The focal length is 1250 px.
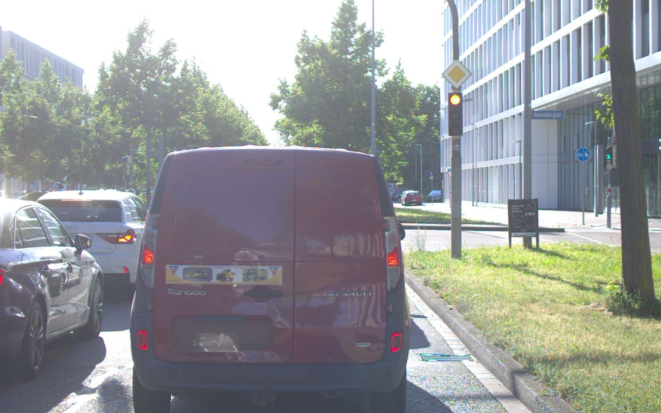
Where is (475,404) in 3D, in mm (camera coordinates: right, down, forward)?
(1053, 1428, 9077)

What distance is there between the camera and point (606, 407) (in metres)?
7.93

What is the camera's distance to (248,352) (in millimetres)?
7467

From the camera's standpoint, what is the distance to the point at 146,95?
67.9 meters

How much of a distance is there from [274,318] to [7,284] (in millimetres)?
2618

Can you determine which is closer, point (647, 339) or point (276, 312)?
point (276, 312)

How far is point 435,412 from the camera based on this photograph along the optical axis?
28.5 ft

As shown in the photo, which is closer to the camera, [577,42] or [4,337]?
[4,337]

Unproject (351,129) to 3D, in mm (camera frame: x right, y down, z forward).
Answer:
(1094, -4034, 65778)

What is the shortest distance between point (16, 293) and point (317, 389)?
9.34ft

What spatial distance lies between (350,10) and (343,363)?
204ft

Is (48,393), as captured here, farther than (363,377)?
Yes

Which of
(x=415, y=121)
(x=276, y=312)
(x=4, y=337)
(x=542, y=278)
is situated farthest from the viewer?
(x=415, y=121)

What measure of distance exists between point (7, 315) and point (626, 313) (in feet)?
23.5

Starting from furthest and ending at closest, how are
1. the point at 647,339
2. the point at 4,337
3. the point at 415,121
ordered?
1. the point at 415,121
2. the point at 647,339
3. the point at 4,337

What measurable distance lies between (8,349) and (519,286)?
951cm

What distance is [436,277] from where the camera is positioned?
18653 mm

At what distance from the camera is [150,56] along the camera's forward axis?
68.8m

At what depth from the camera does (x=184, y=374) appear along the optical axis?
24.3ft

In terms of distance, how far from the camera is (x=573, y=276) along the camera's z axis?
19270mm

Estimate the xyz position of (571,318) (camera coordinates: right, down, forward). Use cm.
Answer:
(249, 115, 1288)

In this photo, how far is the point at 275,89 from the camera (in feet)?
227

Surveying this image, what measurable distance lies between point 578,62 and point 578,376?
62934 millimetres
